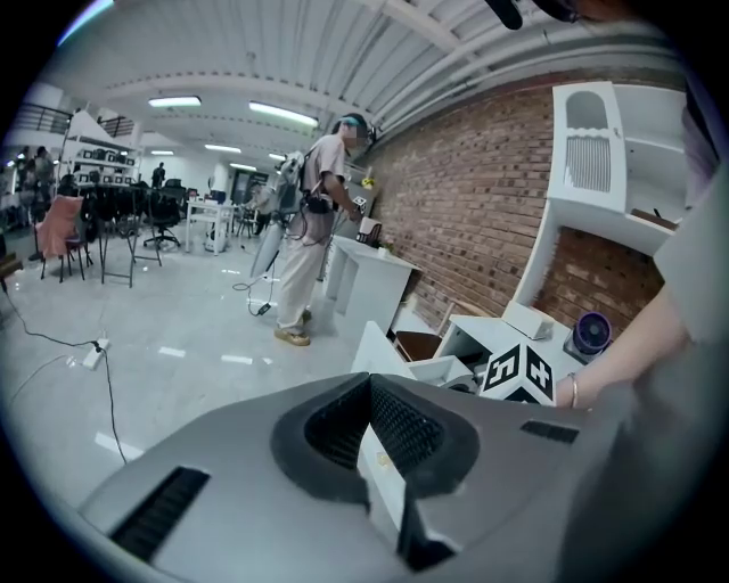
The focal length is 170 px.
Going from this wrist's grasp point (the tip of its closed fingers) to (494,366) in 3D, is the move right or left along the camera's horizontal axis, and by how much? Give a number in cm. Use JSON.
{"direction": "right", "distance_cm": 15.1}

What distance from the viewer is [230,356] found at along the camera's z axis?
83.8 centimetres

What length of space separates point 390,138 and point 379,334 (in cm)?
332.3

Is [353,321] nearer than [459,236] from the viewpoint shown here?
No

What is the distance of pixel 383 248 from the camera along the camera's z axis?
1248mm

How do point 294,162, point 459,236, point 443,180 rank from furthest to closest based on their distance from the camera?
point 443,180, point 459,236, point 294,162

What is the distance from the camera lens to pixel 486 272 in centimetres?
94.1

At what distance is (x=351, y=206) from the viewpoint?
3.085 ft

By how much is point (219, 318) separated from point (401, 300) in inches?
61.85

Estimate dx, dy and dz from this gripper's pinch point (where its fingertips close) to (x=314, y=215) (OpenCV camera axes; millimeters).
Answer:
(-301, -465, 793)

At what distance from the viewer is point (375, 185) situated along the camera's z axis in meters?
2.518

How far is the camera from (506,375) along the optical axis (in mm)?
146

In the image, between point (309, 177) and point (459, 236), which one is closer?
point (309, 177)

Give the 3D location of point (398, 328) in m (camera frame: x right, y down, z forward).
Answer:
(0.292, 0.375, 1.592)

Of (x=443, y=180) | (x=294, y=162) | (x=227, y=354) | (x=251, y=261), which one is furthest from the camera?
(x=251, y=261)

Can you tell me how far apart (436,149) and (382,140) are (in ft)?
5.790

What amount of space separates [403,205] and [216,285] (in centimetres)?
220.6

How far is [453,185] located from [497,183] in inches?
15.55

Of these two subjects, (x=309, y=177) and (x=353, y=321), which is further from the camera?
(x=353, y=321)

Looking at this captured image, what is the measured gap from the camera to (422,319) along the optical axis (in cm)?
136.6

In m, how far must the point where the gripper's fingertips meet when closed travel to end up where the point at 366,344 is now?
0.196

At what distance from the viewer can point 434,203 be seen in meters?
1.392

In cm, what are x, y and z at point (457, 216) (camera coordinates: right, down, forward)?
(68.6, -55.0, 117.1)

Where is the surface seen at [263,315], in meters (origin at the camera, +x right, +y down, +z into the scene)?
(-0.874, 0.229, 1.320)

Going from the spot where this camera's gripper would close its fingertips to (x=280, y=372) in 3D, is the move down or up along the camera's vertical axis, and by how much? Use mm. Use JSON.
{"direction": "down", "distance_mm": 438}

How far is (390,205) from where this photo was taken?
6.729ft

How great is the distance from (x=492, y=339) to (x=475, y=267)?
82.8 centimetres
